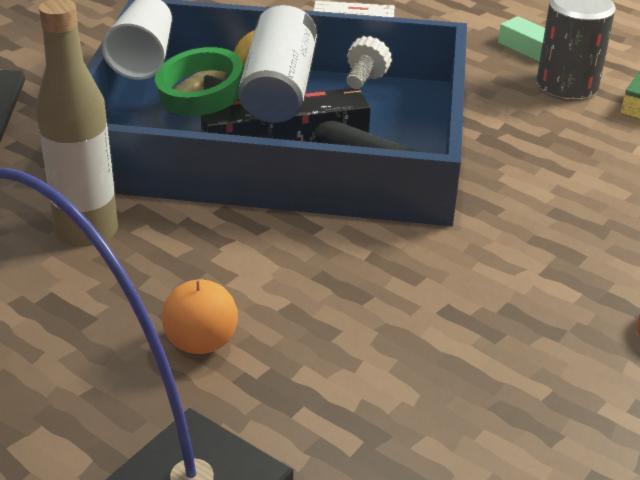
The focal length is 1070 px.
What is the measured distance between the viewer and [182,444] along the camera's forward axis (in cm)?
72.4

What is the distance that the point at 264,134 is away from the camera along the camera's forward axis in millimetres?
1144

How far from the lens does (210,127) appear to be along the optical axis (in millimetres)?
1121

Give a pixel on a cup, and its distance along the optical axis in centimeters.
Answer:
(136, 43), 120.4 centimeters

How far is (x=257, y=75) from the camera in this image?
1.062 meters

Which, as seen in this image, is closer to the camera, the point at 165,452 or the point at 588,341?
the point at 165,452

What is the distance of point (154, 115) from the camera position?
1204mm

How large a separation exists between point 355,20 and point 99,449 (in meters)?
0.636

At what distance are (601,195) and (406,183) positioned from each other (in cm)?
21.9

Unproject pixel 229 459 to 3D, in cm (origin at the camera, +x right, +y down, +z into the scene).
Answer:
(-6.4, 15.4, 75.6)

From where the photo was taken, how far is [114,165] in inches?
41.92

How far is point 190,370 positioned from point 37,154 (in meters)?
0.375

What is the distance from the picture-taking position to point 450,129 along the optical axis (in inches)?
41.66

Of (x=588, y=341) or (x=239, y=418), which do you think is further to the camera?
(x=588, y=341)

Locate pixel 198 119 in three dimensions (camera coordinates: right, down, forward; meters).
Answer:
(-0.136, -0.135, 1.200)

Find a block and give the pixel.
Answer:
[522, 37]

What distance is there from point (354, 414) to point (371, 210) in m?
0.266

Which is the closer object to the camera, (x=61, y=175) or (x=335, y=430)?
(x=335, y=430)

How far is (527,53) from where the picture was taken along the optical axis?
1345mm
